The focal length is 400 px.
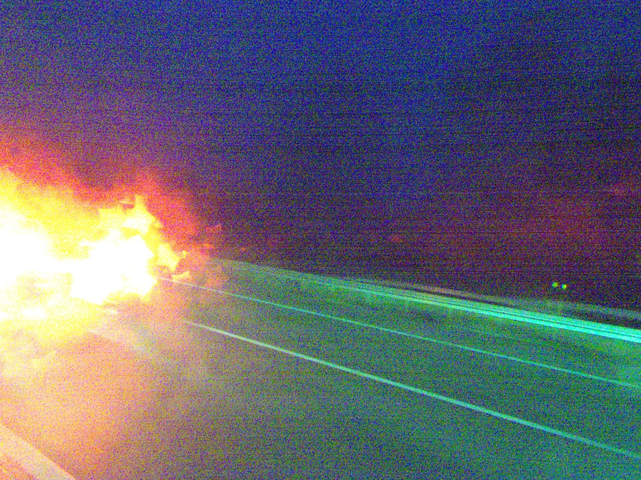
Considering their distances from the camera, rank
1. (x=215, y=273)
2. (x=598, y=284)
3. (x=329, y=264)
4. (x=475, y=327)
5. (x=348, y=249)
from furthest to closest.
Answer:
(x=348, y=249) → (x=598, y=284) → (x=329, y=264) → (x=215, y=273) → (x=475, y=327)

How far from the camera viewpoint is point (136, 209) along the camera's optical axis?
392 centimetres

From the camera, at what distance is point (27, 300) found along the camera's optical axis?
3074 mm

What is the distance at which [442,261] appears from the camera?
25.1m

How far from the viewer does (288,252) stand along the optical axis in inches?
858

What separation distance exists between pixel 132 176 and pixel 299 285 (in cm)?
1294

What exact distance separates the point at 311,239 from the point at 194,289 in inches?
1372

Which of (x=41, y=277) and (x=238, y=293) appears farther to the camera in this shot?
(x=238, y=293)

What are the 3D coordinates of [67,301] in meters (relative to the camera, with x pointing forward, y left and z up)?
(3.39, 2.24, -0.52)

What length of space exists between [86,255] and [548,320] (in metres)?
10.9

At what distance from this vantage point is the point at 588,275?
21503mm

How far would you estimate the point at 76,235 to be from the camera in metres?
3.65

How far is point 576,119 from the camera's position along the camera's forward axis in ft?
4.62

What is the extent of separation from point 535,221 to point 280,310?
75.5ft

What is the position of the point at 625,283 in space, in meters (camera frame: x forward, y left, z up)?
(21.27, -15.82, -2.16)

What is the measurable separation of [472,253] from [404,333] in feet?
52.0

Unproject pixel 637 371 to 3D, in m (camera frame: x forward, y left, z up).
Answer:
(8.43, -6.56, -2.63)

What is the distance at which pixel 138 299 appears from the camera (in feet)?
13.1

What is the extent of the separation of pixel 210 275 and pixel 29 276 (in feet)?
44.3

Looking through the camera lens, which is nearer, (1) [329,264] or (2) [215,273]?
(2) [215,273]

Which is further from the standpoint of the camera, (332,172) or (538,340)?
(332,172)

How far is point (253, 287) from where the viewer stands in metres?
15.2

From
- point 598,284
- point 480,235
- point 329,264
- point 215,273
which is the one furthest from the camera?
point 480,235
